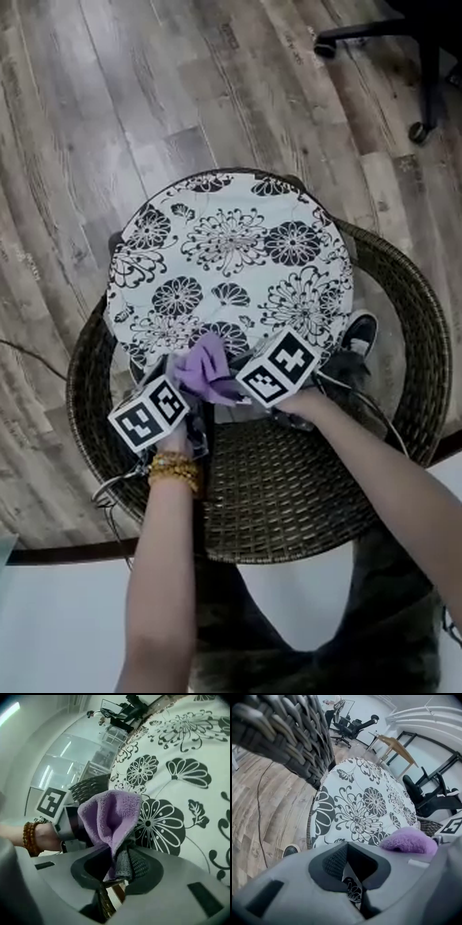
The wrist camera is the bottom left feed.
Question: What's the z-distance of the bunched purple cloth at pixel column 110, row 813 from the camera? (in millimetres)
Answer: 95

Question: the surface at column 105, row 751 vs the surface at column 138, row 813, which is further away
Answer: surface at column 105, row 751

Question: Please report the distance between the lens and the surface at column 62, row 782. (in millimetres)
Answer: 1728

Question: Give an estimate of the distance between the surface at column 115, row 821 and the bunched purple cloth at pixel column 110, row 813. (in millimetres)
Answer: 13

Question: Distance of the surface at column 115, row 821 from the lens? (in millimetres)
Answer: 96

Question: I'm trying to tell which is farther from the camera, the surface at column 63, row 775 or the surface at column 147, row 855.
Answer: surface at column 63, row 775

